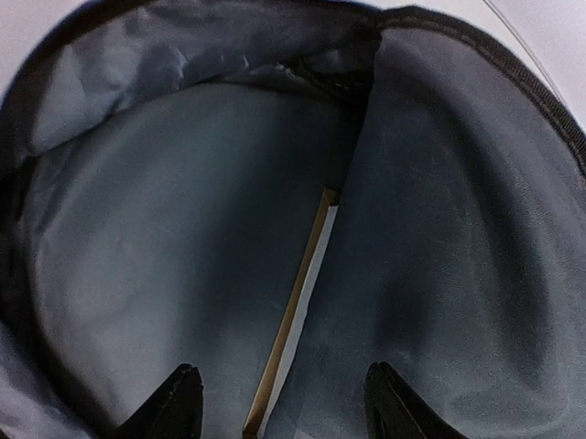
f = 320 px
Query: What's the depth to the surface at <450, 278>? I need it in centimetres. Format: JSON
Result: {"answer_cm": 9.8}
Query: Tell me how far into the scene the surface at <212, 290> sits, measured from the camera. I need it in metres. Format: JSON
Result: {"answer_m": 0.152}
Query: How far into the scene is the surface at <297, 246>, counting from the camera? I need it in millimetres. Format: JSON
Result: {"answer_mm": 163}
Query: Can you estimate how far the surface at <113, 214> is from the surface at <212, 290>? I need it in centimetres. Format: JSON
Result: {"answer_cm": 6.2}
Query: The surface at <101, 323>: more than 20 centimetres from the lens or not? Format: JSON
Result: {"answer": false}
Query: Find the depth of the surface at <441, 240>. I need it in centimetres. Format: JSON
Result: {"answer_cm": 10.0}
